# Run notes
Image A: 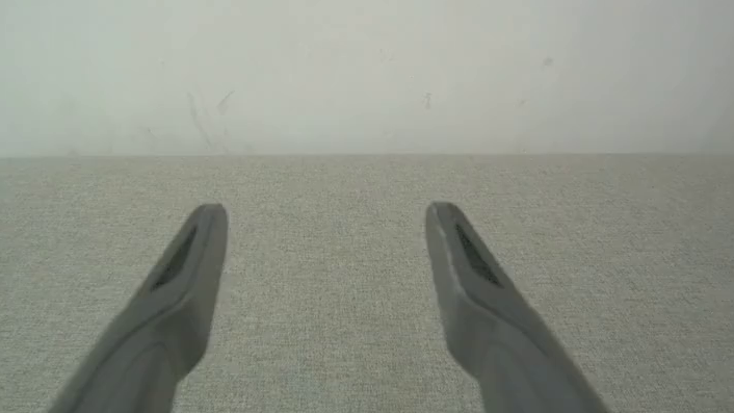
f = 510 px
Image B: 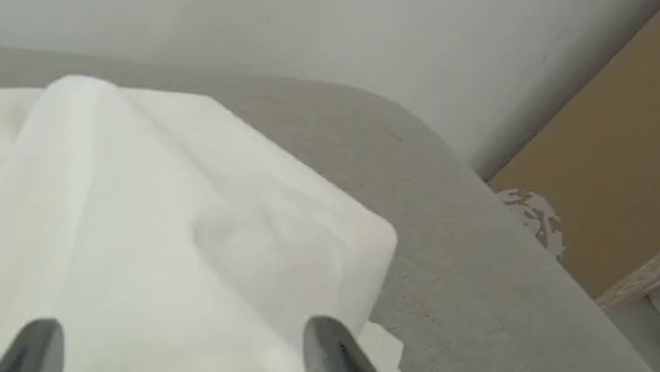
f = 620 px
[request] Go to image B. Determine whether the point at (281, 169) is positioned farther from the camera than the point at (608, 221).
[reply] no
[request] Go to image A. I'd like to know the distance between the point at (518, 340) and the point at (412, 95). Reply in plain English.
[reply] The 3D distance between the point at (518, 340) and the point at (412, 95) comes to 19.8 in.
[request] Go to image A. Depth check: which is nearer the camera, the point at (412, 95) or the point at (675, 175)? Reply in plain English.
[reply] Of the point at (675, 175) and the point at (412, 95), the one nearer the lens is the point at (675, 175).
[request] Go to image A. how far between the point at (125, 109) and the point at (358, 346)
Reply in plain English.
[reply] distance from the point at (125, 109) to the point at (358, 346) is roughly 16.5 in
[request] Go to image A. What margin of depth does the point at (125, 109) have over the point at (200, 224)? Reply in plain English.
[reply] Along the optical axis, the point at (125, 109) is offset behind the point at (200, 224) by 17.7 in.
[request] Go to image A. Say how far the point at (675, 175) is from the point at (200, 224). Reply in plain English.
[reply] A string stretched from the point at (675, 175) to the point at (200, 224) would measure 16.9 in.
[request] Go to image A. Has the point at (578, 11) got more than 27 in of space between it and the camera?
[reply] no
